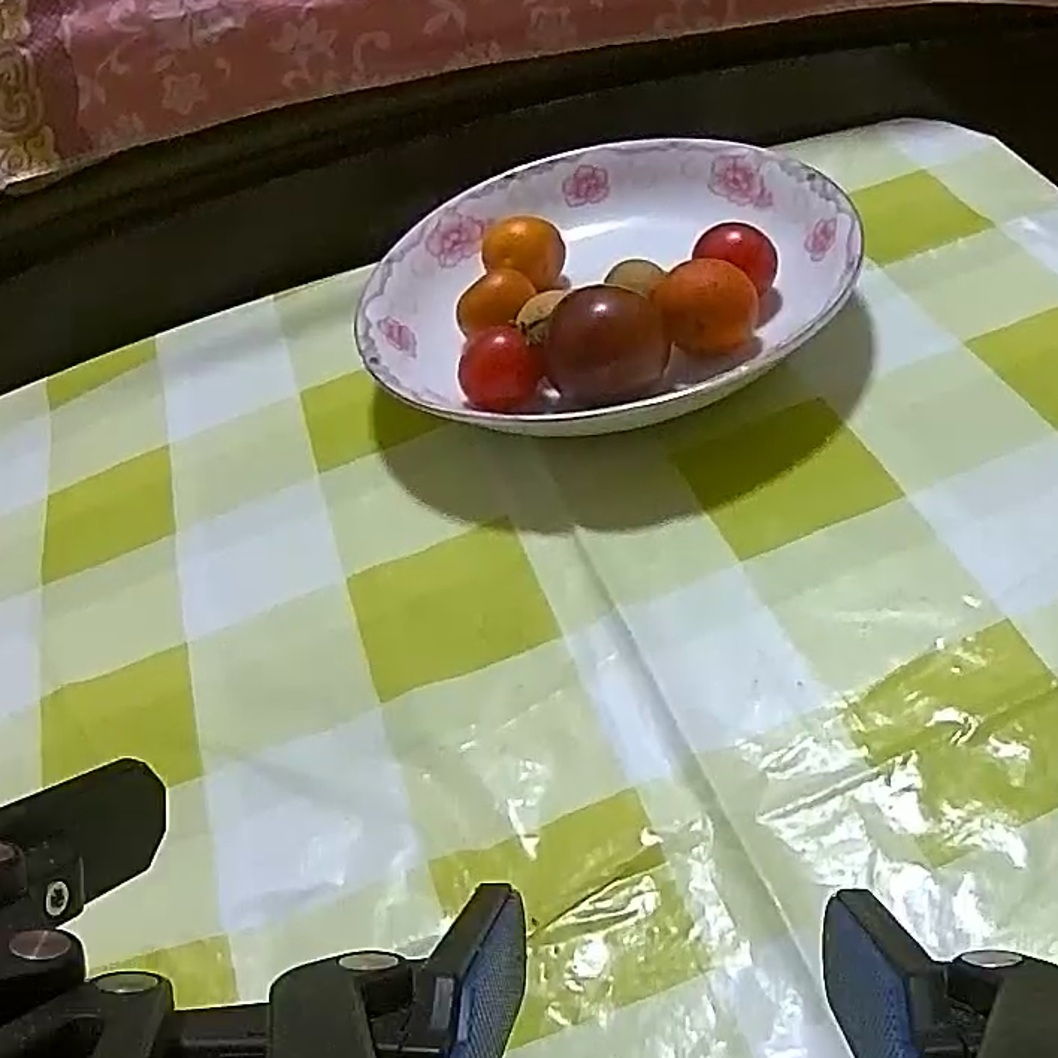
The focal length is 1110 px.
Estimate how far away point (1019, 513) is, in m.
0.309
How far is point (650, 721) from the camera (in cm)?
28.3
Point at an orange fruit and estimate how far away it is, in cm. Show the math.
Pixel: (707, 302)
Edges: (665, 326), (754, 286)
Span in pixels = sqrt((754 - 665)**2 + (326 - 286)**2) = 98 px
True span ~ 3.2 cm
Depth = focal length * true span / span in pixels = 1110 * 3.2 / 98 = 36.2 cm
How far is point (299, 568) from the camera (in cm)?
33.8
